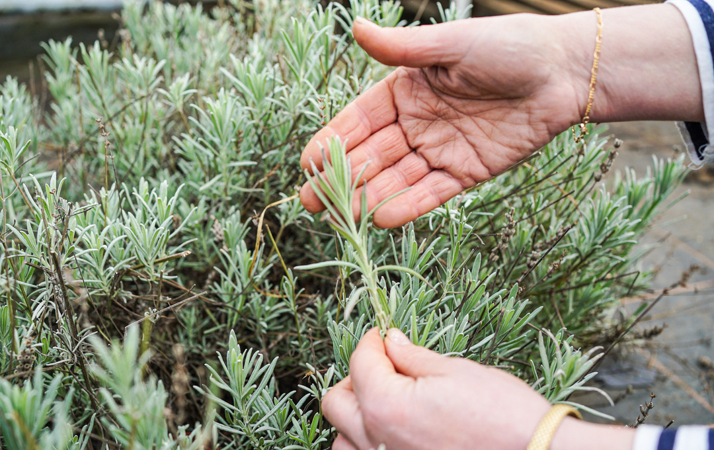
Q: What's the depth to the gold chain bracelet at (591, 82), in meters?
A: 0.369 m.
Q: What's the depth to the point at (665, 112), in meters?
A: 0.370 m.
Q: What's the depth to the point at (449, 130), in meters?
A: 0.382 m.
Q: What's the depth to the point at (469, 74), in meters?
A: 0.353 m.
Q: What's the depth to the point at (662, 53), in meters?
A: 0.360 m.
